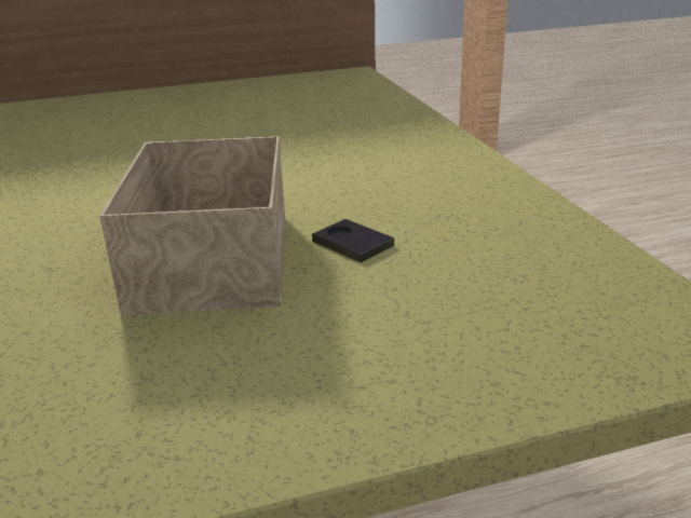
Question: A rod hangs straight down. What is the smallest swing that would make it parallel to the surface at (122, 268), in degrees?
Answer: 0°

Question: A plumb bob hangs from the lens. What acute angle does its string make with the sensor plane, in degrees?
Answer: 28°

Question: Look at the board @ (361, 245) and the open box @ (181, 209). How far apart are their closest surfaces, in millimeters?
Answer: 26mm

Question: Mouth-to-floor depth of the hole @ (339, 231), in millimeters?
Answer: 4mm

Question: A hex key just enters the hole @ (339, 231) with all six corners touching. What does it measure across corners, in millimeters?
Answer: 23mm

